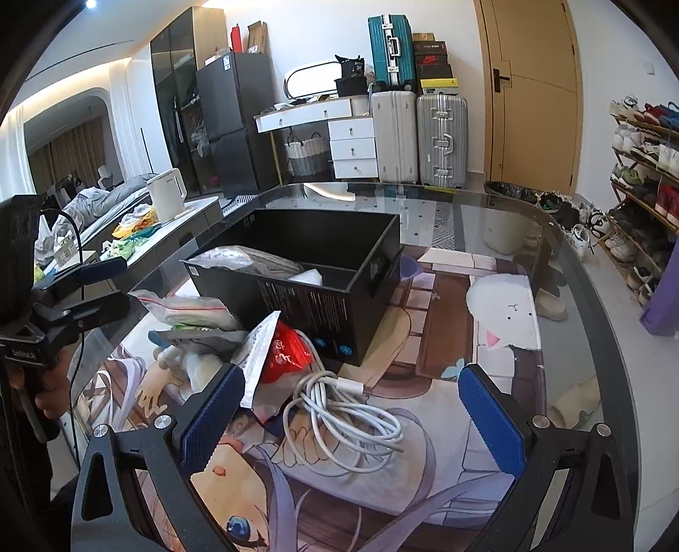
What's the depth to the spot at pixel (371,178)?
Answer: About 72.6 inches.
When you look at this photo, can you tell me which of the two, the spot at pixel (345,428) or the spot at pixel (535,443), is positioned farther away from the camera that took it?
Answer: The spot at pixel (345,428).
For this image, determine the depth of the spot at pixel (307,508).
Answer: About 4.5 inches.
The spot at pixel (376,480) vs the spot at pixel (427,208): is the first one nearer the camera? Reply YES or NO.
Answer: YES.
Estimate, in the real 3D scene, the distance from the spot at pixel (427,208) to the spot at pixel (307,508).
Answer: About 18.3 inches.
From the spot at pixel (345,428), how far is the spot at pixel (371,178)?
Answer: About 77.5 inches.
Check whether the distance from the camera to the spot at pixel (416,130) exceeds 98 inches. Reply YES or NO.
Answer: NO.
